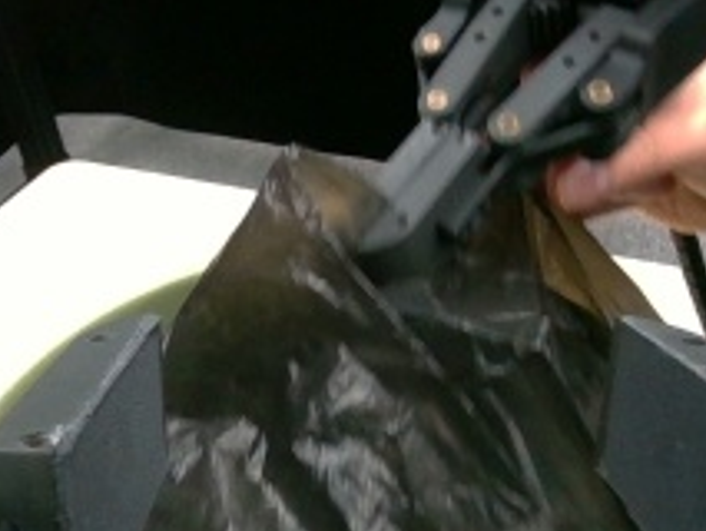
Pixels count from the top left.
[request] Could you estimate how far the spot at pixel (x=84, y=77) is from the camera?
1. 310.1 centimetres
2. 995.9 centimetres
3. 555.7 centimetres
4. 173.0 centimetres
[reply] 4.
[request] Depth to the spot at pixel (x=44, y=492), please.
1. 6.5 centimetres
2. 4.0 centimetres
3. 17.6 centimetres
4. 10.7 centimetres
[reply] 1.
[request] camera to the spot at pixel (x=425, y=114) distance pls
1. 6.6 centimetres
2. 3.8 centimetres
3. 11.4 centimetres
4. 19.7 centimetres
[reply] 4.
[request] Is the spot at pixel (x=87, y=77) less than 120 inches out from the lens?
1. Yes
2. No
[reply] 1.
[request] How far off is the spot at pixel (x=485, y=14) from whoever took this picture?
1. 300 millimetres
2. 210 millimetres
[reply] 2.
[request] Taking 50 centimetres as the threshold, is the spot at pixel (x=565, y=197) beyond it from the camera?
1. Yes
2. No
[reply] 2.
